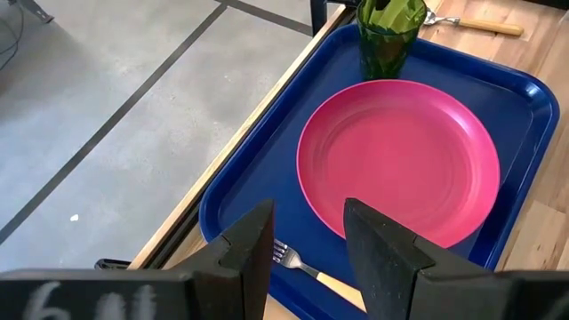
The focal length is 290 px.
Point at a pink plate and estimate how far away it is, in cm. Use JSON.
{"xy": [397, 150], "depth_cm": 41.0}
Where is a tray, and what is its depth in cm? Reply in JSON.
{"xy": [507, 97], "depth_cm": 42.7}
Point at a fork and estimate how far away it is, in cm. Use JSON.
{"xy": [285, 254], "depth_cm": 37.8}
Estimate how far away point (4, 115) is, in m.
1.873
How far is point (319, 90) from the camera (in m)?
0.488
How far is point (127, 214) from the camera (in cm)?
141.6
